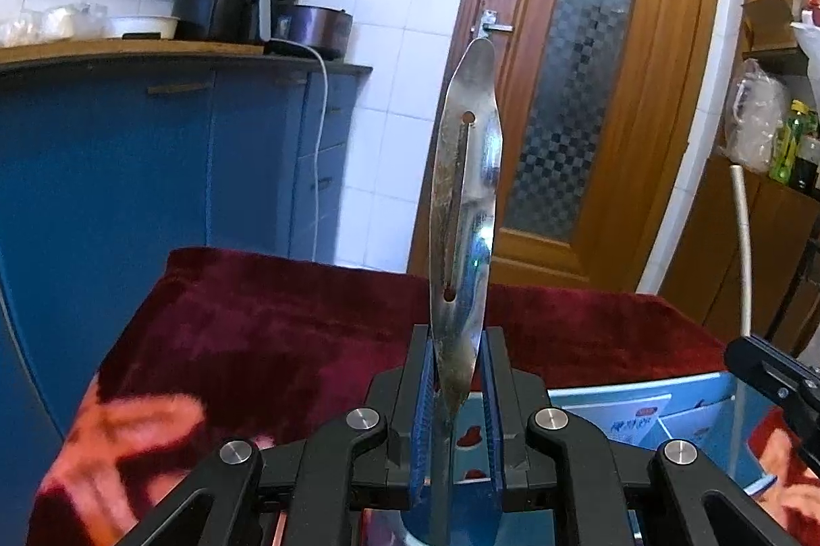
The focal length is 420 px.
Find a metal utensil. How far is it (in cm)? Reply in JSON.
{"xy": [468, 138], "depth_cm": 11.9}
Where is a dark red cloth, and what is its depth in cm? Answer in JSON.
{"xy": [277, 345], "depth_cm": 27.9}
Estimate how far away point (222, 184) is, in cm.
74.2
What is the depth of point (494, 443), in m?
0.08
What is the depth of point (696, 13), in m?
1.14
